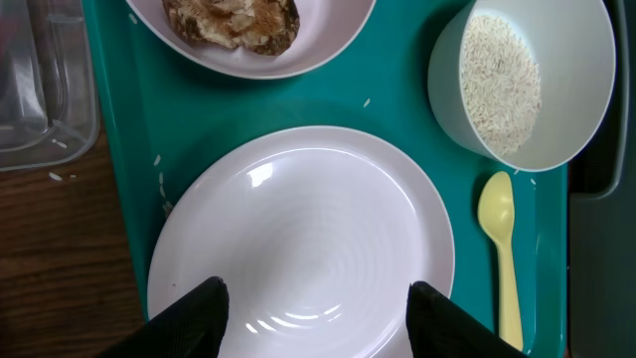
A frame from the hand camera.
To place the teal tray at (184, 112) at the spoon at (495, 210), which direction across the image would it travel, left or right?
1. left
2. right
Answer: 2.
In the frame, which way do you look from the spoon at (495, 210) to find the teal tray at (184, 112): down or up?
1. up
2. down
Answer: 1.
